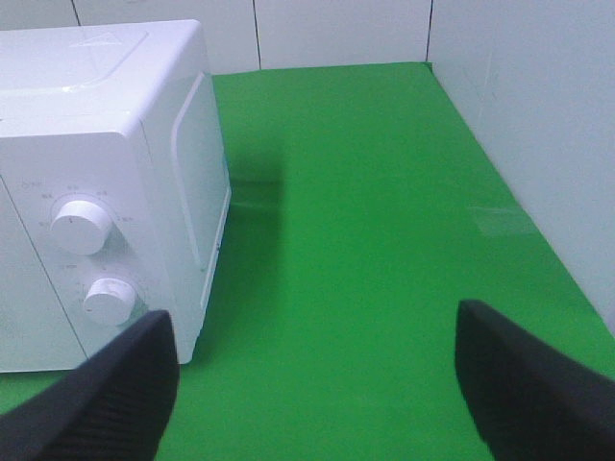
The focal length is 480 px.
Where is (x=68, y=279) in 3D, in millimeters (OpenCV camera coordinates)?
(-187, 52, 378)

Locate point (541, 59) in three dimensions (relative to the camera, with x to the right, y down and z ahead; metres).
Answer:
(0.265, -0.176, 0.552)

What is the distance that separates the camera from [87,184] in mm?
328

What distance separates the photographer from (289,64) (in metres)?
0.98

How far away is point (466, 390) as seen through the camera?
0.12 meters

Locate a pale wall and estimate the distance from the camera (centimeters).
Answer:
(538, 115), 57.0 centimeters

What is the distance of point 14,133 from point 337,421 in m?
0.32

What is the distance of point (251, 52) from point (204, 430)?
75.4 cm

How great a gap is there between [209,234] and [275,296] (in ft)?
0.31

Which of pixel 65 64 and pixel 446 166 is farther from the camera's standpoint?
pixel 446 166

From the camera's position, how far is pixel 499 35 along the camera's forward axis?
654 millimetres

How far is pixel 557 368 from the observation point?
88 millimetres

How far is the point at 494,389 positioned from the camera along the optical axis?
0.10 m

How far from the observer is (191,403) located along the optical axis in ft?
1.36

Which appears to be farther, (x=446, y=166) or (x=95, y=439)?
(x=446, y=166)

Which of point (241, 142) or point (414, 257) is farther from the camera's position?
point (241, 142)

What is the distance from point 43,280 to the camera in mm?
378

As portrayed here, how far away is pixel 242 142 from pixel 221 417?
0.47m
